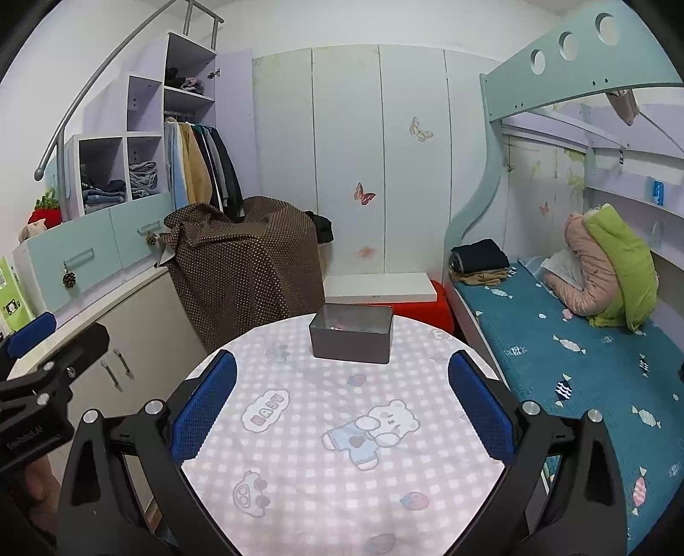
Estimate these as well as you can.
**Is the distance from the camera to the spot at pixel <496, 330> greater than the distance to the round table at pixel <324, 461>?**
yes

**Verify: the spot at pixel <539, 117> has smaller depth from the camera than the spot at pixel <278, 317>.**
no

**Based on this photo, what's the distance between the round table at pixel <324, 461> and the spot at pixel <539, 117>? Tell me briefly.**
1.929 metres

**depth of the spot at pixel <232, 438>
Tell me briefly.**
Around 0.307 metres.

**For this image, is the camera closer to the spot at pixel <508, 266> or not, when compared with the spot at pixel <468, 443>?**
no

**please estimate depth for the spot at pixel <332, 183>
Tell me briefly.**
About 1.466 metres.

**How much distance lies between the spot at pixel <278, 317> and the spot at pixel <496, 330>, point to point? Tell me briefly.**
Close to 0.851 metres.

